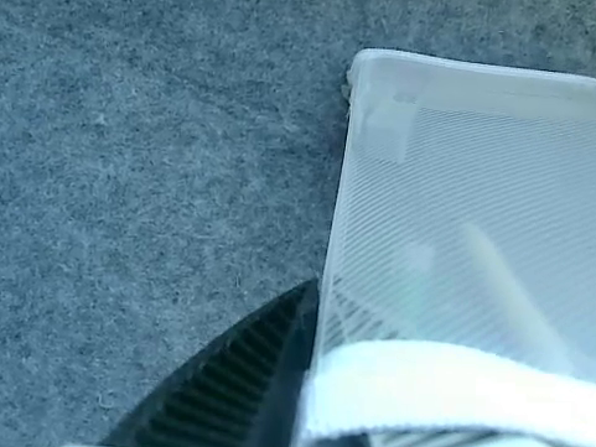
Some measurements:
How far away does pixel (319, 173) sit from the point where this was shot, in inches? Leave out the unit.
10.4

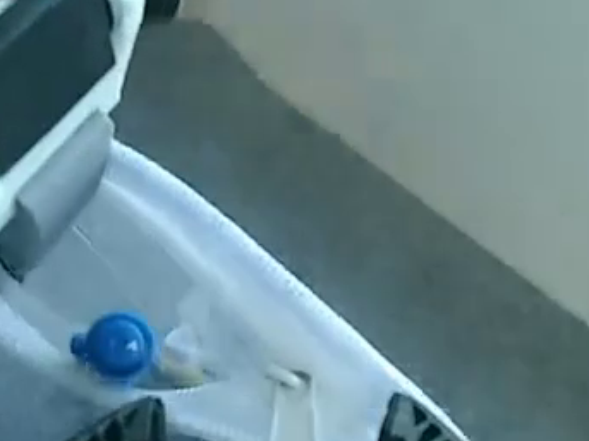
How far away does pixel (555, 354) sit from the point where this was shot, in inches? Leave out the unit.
17.7

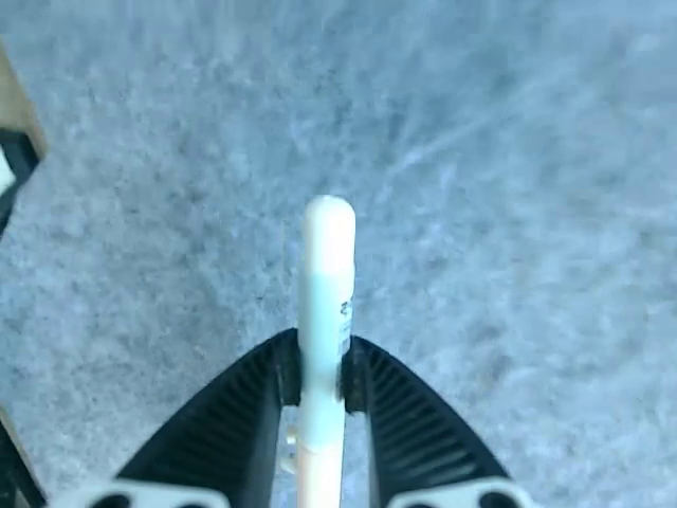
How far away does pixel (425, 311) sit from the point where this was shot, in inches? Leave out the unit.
5.9

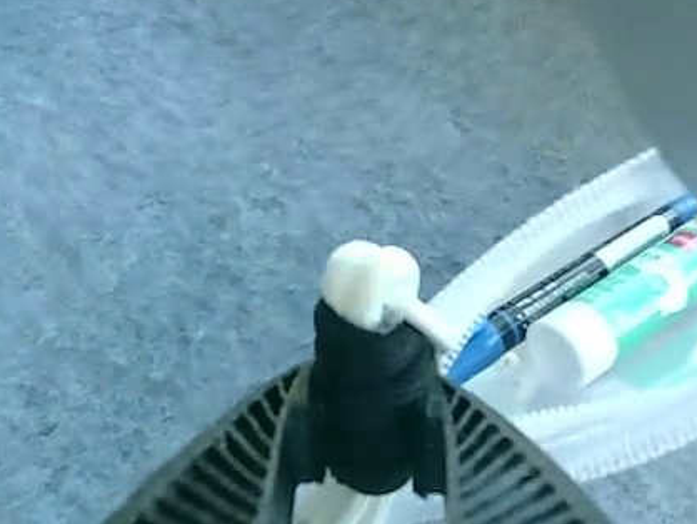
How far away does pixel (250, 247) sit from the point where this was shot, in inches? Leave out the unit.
12.9

